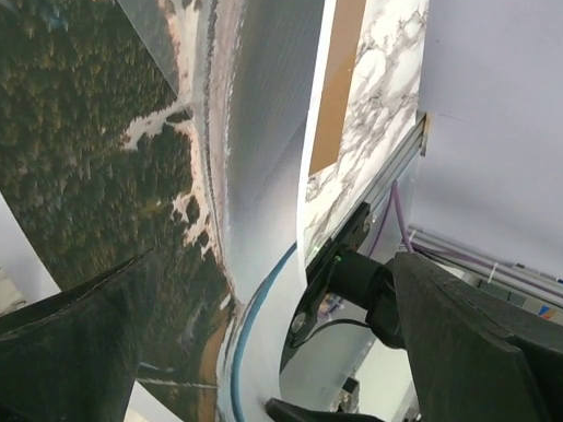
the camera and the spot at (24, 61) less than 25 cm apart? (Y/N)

Y.

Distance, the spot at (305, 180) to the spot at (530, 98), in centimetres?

Approximately 36.6 cm.

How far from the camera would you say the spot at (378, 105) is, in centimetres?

Approximately 50.9 cm.

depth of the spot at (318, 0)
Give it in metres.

Approximately 0.318 m.

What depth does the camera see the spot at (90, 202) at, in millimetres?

Approximately 217 mm.

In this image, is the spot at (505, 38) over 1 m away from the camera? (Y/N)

N.

